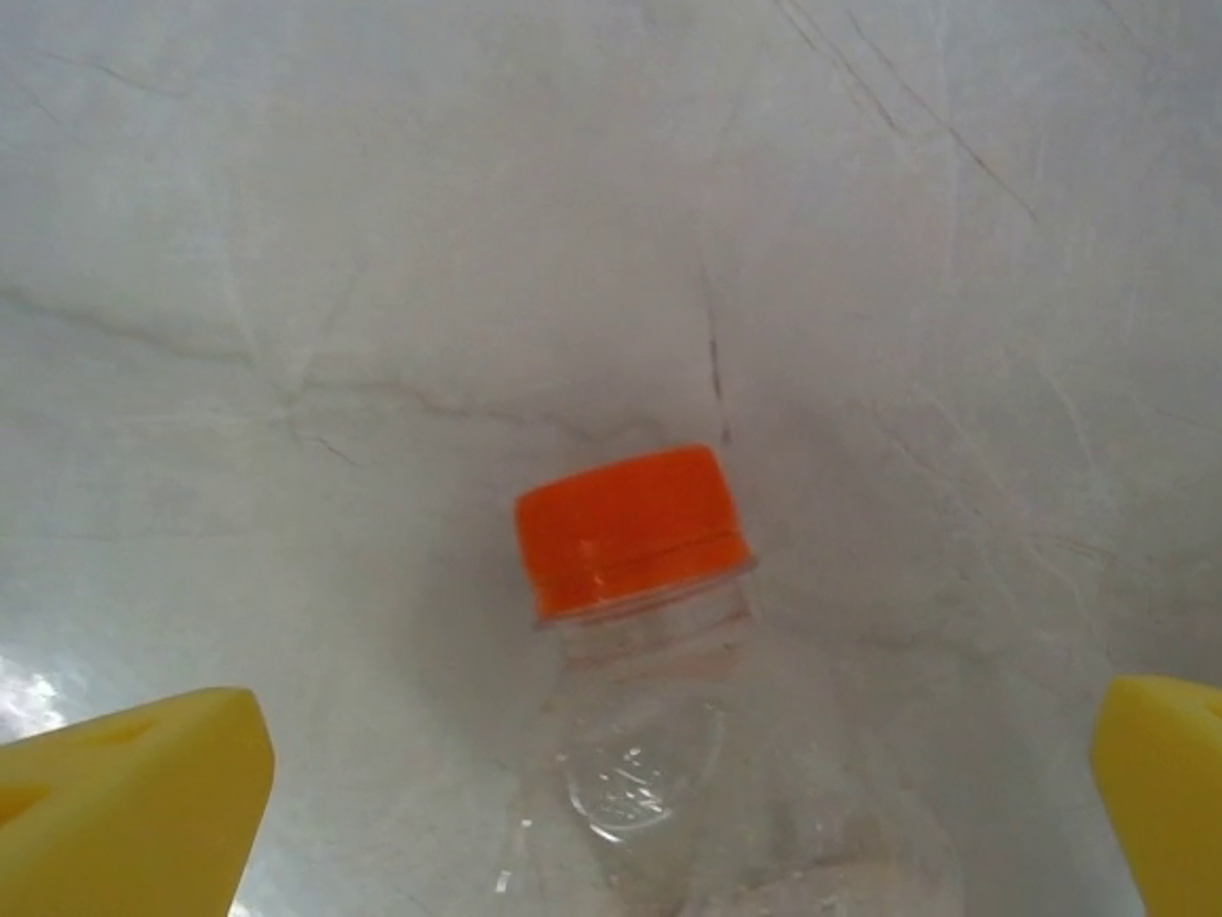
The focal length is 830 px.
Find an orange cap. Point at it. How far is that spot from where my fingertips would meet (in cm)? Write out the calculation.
Where the fingertips would meet: pixel (677, 726), depth ≈ 9.3 cm
Orange cap: pixel (633, 530), depth ≈ 10.3 cm
Forward = object depth − fingertip depth = 10.3 − 9.3 = 1.0 cm
Right of the fingertips ≈ -0.5 cm
Down from the fingertips ≈ -2.1 cm
Distance = √(forward² + right² + down²) = √(1.0² + (-0.5)² + (-2.1)²) = 2.4 cm
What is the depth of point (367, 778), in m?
0.130
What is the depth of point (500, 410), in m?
0.133
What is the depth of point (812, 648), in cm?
13.7
